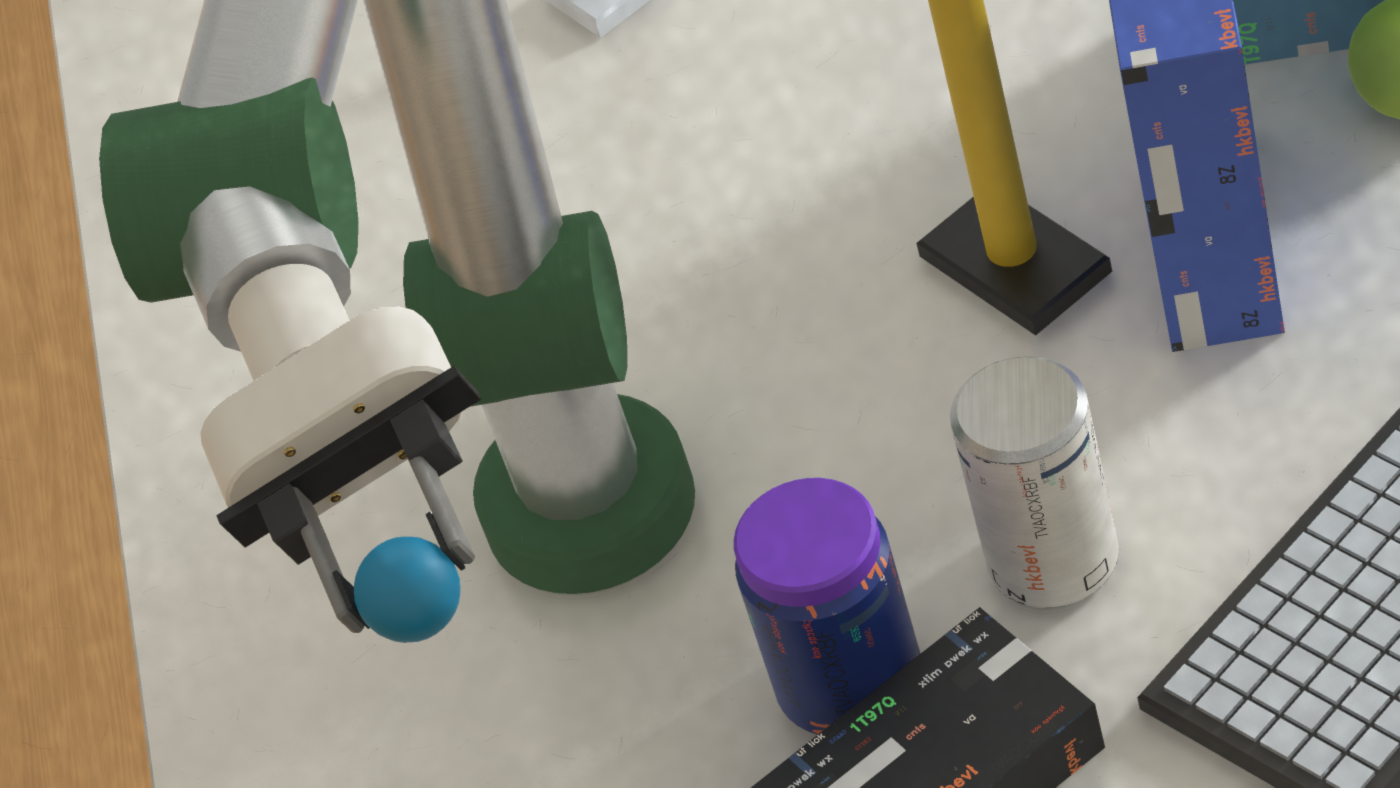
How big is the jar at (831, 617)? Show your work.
Physical size ≈ 11.3 cm
Opposite edges: (786, 482), (859, 701)
Apparent size = √((859 - 786)² + (701 - 482)²) = 231 px
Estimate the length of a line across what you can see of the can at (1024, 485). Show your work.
Physical size ≈ 6.5 cm
Opposite edges: (970, 499), (1101, 466)
Apparent size = √((1101 - 970)² + (499 - 466)²) = 135 px
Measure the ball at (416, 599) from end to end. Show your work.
Physical size ≈ 4.2 cm
Opposite edges: (369, 552), (444, 627)
Apparent size = √((444 - 369)² + (627 - 552)²) = 106 px
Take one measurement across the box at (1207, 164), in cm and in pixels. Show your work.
Physical size ≈ 5.7 cm
Opposite edges: (1140, 176), (1257, 156)
Apparent size = √((1257 - 1140)² + (176 - 156)²) = 119 px
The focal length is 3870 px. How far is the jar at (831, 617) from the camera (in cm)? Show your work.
Depth = focal length × physical size / apparent size = 3870 × 11.3 / 231 = 189.3 cm
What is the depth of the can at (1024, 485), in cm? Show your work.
Depth = focal length × physical size / apparent size = 3870 × 6.5 / 135 = 186.3 cm
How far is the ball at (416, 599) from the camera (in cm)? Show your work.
Depth = focal length × physical size / apparent size = 3870 × 4.2 / 106 = 153.3 cm
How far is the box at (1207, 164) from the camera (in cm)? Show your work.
Depth = focal length × physical size / apparent size = 3870 × 5.7 / 119 = 185.4 cm
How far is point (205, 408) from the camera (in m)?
2.122
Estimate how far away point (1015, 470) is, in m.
1.826
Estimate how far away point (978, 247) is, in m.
2.057
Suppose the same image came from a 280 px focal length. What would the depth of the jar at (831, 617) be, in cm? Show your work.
Depth = focal length × physical size / apparent size = 280 × 11.3 / 231 = 13.7 cm
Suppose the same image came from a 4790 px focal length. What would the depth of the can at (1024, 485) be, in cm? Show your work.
Depth = focal length × physical size / apparent size = 4790 × 6.5 / 135 = 230.6 cm
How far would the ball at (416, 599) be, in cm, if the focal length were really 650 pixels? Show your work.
Depth = focal length × physical size / apparent size = 650 × 4.2 / 106 = 25.8 cm
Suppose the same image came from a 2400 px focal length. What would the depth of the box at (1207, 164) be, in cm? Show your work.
Depth = focal length × physical size / apparent size = 2400 × 5.7 / 119 = 115.0 cm
